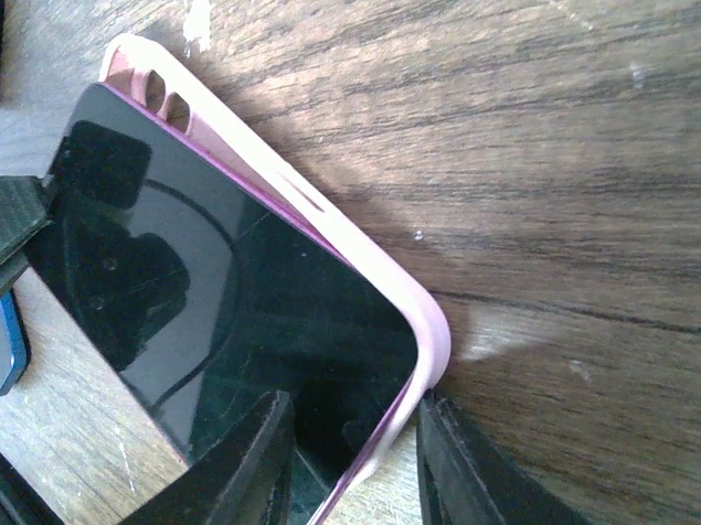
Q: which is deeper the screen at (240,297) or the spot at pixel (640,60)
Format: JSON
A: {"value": "screen at (240,297)"}
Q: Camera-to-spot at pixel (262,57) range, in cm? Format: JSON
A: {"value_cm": 11.9}
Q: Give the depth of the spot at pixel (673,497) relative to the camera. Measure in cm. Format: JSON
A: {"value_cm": 7.1}
